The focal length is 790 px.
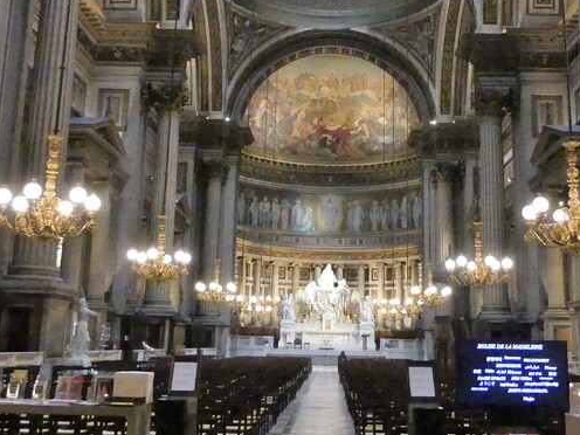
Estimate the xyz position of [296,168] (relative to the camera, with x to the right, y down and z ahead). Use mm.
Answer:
(379, -2818, 45803)

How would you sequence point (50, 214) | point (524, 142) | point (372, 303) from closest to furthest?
point (50, 214)
point (524, 142)
point (372, 303)

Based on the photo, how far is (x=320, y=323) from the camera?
4225cm

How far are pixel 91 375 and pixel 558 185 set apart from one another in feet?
54.8

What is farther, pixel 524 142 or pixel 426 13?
pixel 426 13

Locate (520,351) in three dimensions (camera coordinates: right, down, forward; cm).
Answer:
(169, 98, 583)

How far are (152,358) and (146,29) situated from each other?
10925 millimetres

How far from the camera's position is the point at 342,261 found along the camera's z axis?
46104mm

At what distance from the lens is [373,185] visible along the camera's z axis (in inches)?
1797

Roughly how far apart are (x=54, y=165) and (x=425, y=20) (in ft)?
86.3

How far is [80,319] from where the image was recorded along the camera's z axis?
16838 mm

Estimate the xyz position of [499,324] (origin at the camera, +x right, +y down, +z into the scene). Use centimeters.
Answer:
(614, 312, 2324)

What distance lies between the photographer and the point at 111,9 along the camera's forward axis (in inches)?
980

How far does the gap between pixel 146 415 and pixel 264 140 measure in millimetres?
39741

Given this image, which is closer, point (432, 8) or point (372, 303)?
point (432, 8)

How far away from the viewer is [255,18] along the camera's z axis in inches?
1436

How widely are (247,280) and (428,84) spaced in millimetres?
15237

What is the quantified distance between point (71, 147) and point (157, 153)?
21.8 ft

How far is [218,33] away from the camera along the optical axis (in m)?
35.8

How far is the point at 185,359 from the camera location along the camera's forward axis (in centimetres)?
680

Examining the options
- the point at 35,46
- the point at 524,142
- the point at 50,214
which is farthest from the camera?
the point at 524,142

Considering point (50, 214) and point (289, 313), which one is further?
point (289, 313)

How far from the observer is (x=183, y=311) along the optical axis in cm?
3067
